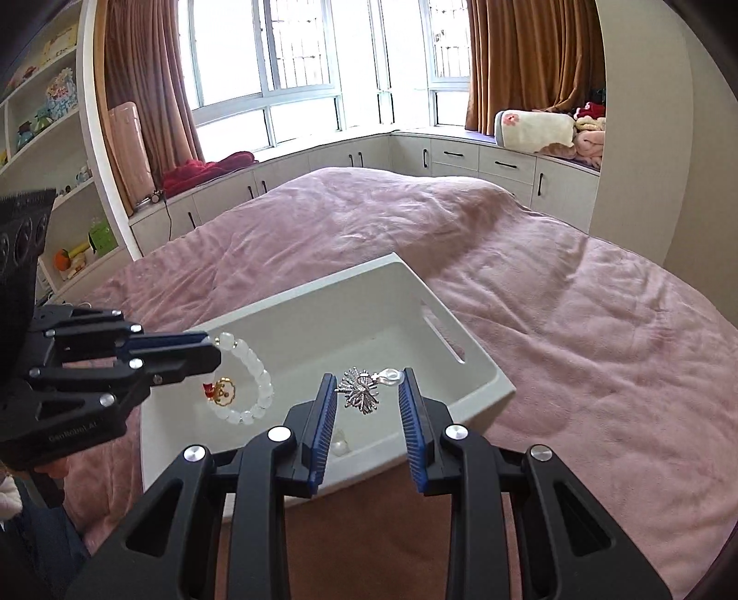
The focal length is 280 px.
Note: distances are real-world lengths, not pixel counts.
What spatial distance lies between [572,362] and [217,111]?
222.5 centimetres

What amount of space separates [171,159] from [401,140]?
5.001ft

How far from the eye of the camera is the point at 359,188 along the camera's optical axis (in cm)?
78.8

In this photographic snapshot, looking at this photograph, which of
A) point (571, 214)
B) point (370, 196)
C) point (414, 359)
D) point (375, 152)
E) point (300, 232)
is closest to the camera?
point (414, 359)

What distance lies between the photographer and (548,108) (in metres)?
1.12

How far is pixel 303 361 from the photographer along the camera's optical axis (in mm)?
320

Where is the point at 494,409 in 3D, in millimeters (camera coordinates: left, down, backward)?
(-97, 79, -194)

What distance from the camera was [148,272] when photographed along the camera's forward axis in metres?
0.64

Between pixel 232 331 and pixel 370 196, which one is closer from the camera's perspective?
pixel 232 331

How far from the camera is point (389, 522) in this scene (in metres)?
0.19

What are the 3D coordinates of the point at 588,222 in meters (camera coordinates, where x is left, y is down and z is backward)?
(-1.116, -0.428, -1.072)

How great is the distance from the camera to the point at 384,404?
0.28 m

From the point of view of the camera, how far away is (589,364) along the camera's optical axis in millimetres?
280

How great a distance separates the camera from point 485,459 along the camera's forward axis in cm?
6.5

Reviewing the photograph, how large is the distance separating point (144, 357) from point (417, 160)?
198.6cm

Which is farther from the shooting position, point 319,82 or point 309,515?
point 319,82

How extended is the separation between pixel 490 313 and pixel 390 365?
0.15 meters
